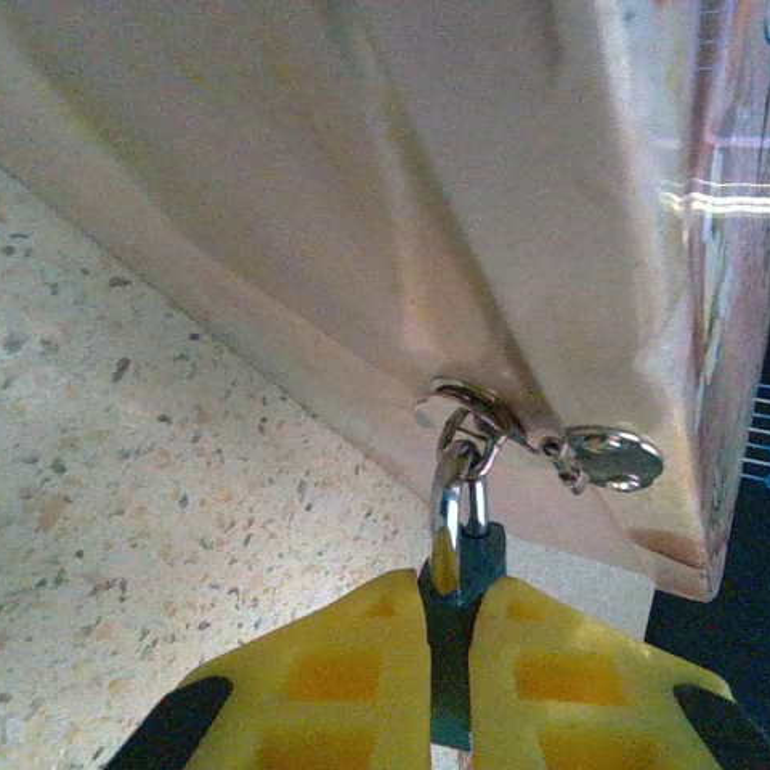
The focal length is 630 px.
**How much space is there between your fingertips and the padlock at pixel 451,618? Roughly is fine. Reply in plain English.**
10 mm from the fingertips.

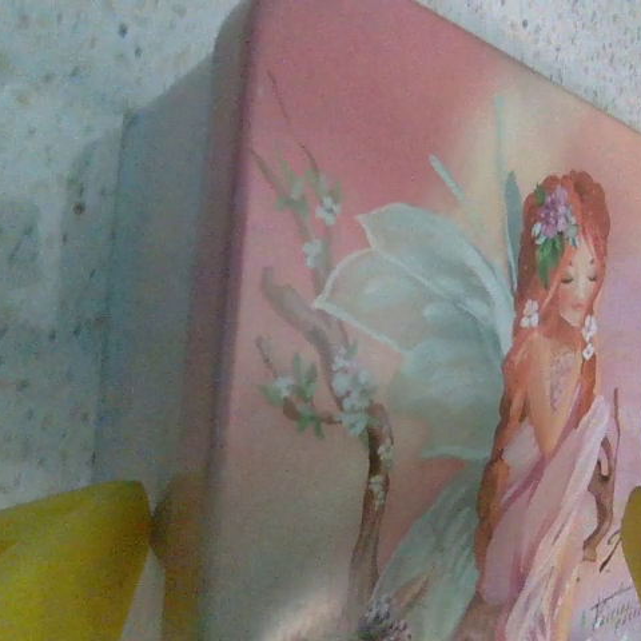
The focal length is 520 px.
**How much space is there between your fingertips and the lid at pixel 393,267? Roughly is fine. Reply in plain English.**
44 mm from the fingertips.

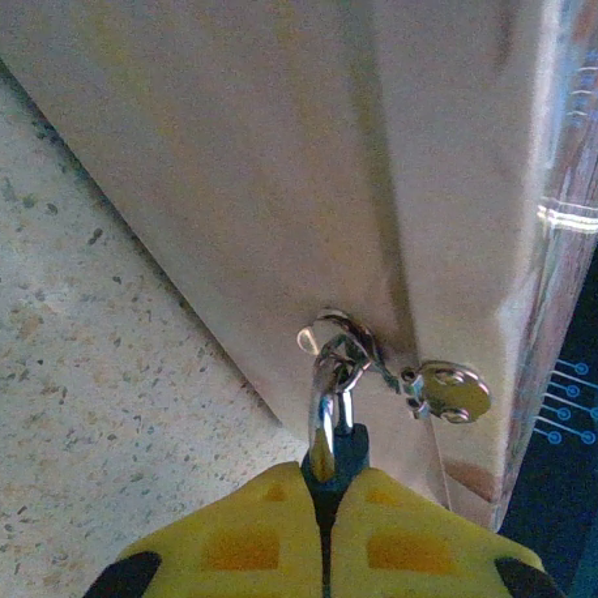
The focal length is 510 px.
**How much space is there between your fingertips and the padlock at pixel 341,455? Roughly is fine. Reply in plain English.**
12 mm from the fingertips.

